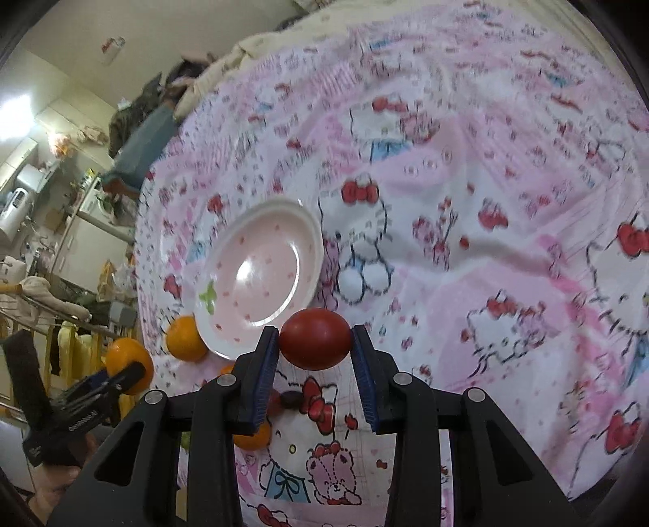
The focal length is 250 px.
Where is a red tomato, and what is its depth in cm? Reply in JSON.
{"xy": [316, 337], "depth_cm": 11.4}
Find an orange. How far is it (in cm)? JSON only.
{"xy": [185, 344], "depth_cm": 27.0}
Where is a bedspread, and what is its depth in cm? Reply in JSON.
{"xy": [467, 159], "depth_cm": 19.4}
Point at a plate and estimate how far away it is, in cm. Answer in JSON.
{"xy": [260, 275], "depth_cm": 30.3}
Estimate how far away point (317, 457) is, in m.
0.163
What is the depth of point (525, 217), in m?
0.154
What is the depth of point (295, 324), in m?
0.120
